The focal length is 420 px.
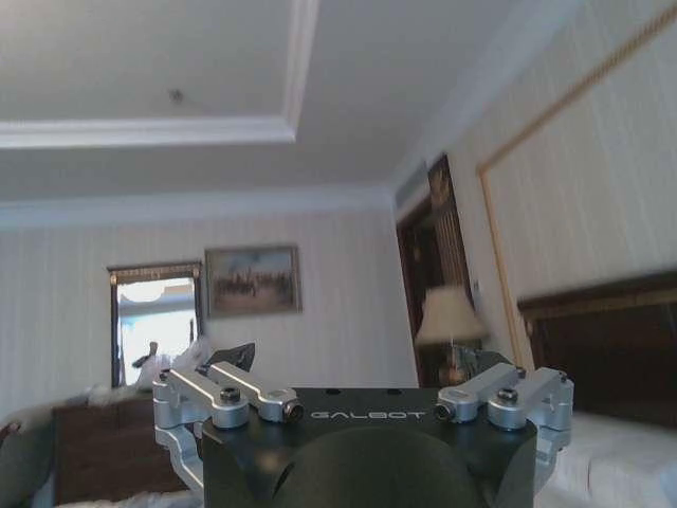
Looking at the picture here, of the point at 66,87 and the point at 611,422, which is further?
the point at 66,87

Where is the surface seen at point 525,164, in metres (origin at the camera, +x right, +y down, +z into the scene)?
(0.933, -0.454, 2.004)

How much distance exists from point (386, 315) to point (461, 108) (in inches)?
73.72

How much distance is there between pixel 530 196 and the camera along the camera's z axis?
1984mm

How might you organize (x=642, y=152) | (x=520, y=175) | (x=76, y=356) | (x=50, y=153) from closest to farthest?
1. (x=642, y=152)
2. (x=520, y=175)
3. (x=50, y=153)
4. (x=76, y=356)

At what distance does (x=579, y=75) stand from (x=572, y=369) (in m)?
1.201

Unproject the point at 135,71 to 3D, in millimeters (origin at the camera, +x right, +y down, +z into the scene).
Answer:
(-1052, -995, 2190)

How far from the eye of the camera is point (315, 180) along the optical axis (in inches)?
142.14

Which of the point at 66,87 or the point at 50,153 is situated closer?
the point at 66,87

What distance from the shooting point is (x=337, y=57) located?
2.096 metres

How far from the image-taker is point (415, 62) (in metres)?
2.209

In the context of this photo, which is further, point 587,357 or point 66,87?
point 66,87

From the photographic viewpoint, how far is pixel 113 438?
106.80 inches

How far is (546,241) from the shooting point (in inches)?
74.61

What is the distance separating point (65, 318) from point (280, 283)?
172.3 centimetres

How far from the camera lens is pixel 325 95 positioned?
7.881 ft

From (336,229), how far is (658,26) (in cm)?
271.6

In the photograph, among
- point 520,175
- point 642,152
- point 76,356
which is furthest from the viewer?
point 76,356

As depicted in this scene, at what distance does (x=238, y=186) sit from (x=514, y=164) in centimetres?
226.5

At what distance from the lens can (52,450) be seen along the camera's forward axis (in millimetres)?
2926

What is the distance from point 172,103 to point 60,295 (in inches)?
74.79

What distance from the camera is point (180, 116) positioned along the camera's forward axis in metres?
2.648

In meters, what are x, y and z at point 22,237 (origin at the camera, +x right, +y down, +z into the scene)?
(-2.520, -0.165, 3.331)
